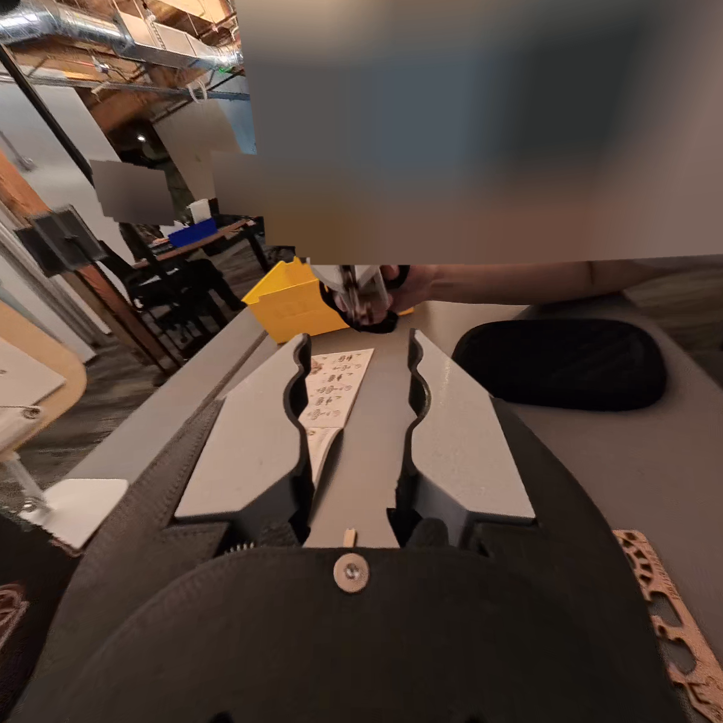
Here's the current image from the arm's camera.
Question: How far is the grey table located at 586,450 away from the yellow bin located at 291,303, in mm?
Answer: 435mm.

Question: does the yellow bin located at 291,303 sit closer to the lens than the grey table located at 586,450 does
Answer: No.

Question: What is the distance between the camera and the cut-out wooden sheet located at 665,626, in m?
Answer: 0.15m.

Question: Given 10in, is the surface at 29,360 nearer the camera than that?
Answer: No.

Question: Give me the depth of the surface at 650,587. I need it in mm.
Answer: 165mm.

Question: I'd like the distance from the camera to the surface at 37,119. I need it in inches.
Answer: 144in.

